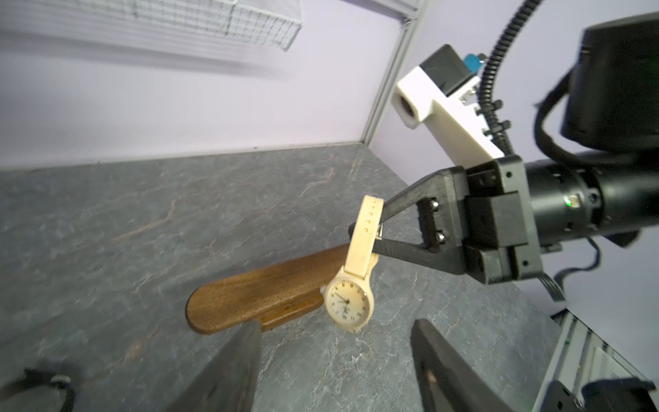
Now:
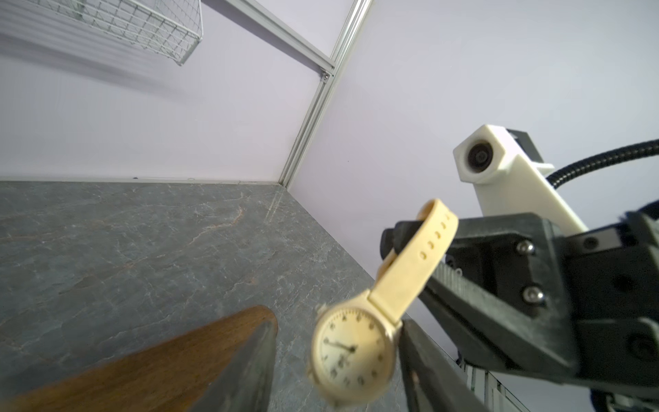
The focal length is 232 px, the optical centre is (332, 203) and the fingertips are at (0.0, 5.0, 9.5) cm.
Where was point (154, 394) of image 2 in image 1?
[303, 284]
